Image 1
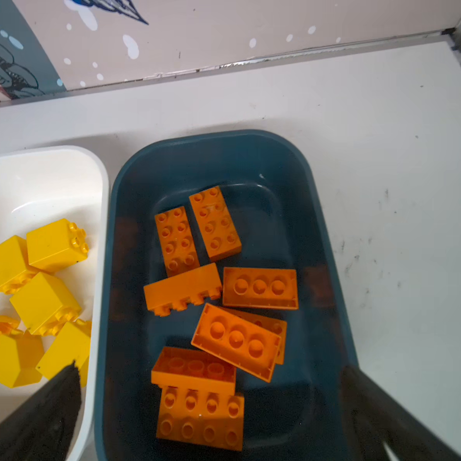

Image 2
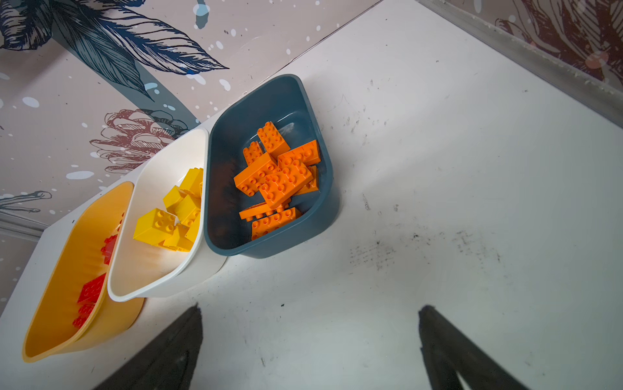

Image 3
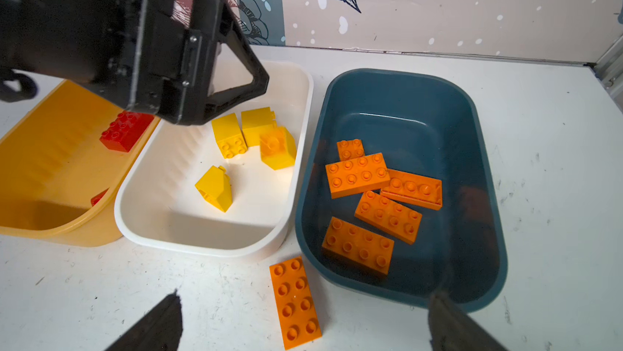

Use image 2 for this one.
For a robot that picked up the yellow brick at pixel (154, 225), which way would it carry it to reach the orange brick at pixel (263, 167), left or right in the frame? right
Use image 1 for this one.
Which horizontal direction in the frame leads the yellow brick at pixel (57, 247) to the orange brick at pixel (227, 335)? right
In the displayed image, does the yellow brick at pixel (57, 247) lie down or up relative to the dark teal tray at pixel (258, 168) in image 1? down
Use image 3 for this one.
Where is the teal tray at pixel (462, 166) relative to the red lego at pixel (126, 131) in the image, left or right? right
